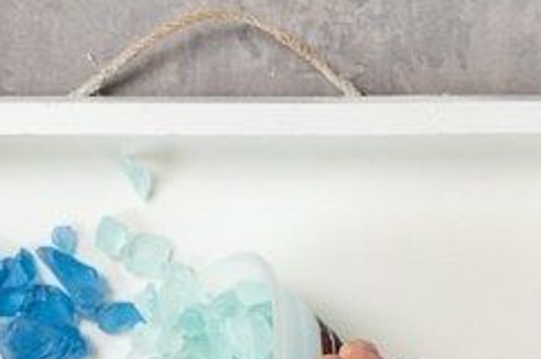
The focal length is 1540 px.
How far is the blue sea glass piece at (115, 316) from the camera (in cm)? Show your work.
Endpoints: (94, 319), (142, 319)
Physical span ≈ 2.7 cm
Apparent span = 142 - 94 = 48 px
Distance = focal length · physical span / apparent span = 1540 · 2.7 / 48 = 86.6 cm
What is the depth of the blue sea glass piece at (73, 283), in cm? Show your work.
Endpoints: (50, 246), (95, 311)
Physical span ≈ 4.4 cm
Apparent span = √((95 - 50)² + (311 - 246)²) = 79 px
Distance = focal length · physical span / apparent span = 1540 · 4.4 / 79 = 85.8 cm
